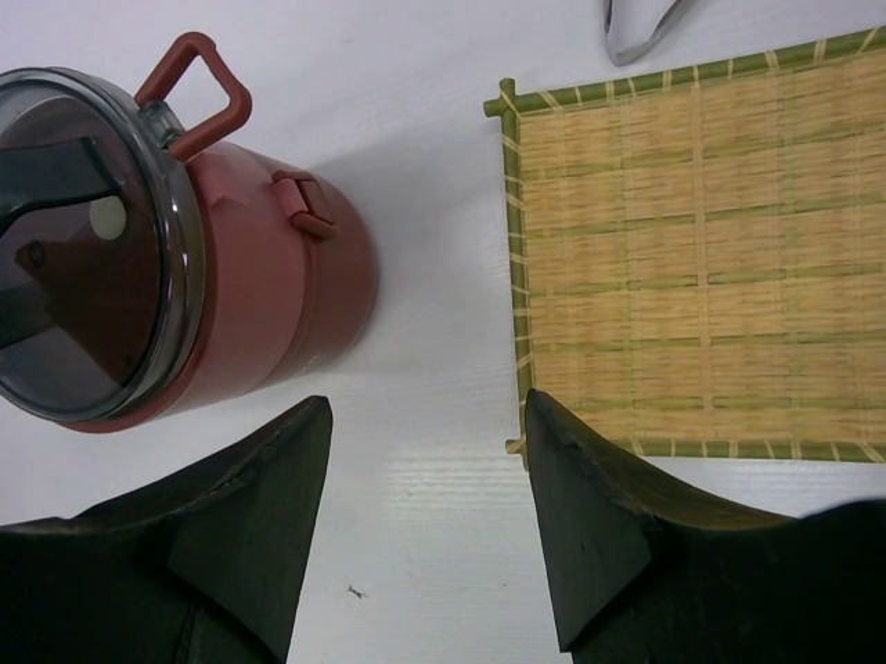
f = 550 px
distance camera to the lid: 8.5 inches
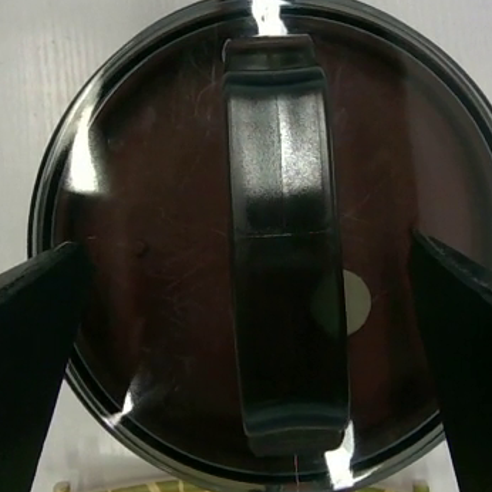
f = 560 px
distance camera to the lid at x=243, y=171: 4.5 inches
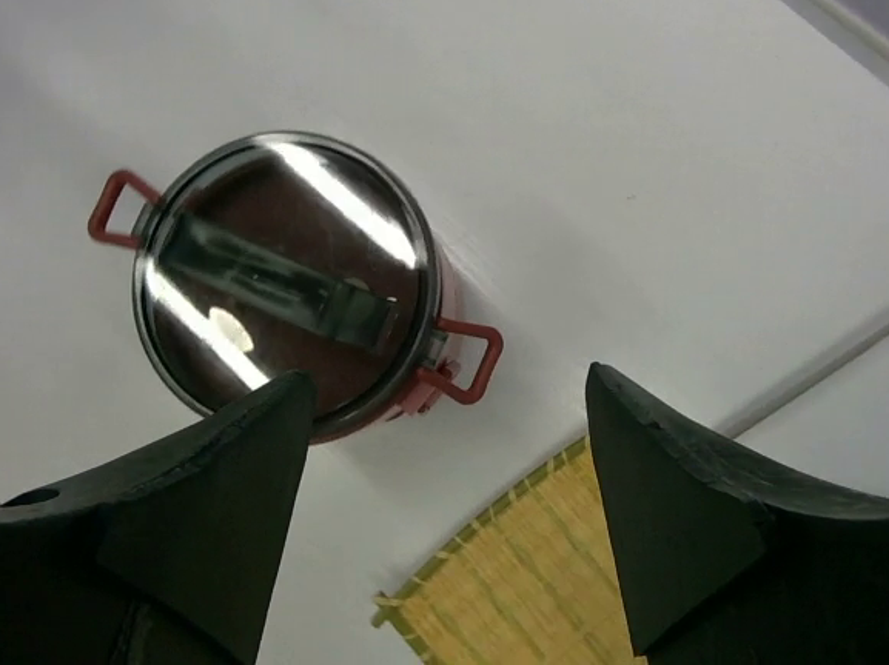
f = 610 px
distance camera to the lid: 11.3 inches
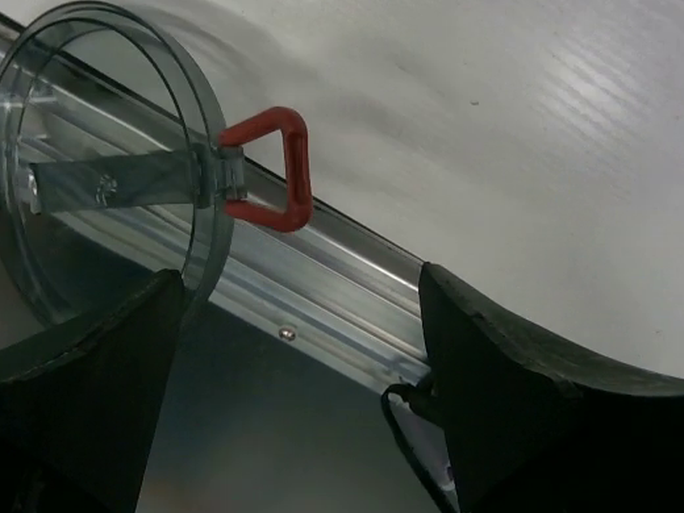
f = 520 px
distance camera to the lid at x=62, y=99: 9.7 inches
